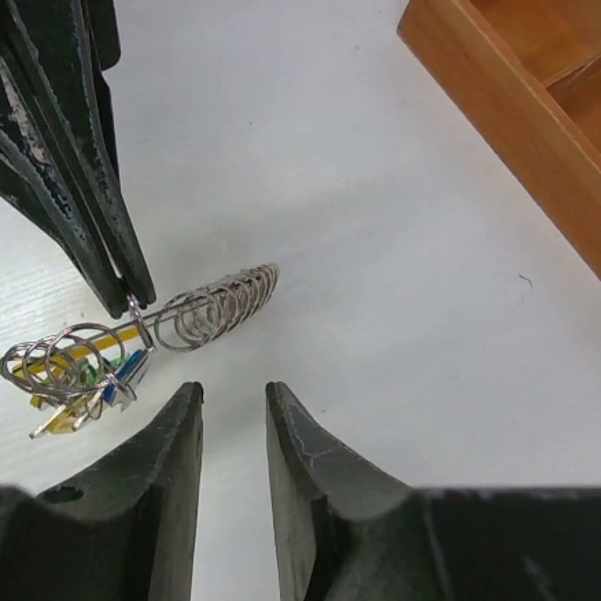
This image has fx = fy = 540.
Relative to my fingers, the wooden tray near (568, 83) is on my right.
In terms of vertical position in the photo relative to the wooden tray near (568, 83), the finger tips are further down.
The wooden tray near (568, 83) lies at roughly 283 millimetres from the camera.
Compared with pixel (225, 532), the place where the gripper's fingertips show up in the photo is higher.
